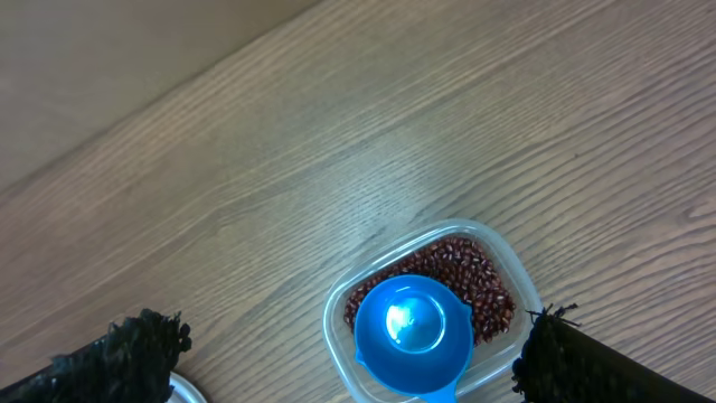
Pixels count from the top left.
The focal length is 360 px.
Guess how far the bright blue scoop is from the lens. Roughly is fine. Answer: Estimated at 0.31m.
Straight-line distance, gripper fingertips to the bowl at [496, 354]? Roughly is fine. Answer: Estimated at 0.22m.
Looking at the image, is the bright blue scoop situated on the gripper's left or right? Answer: The bright blue scoop? right.
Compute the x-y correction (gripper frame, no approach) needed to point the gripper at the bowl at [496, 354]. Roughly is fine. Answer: Go 0.10m right and 0.15m down.
